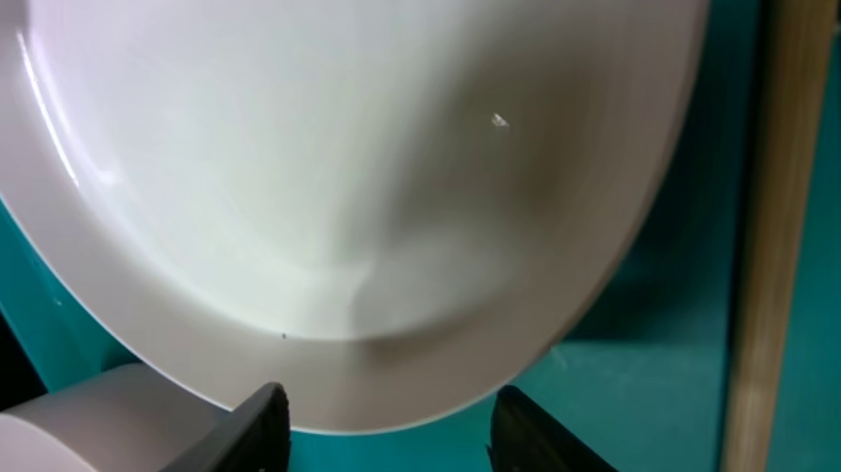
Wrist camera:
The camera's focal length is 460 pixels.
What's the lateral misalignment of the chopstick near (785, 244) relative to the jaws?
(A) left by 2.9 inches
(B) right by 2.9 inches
(B)

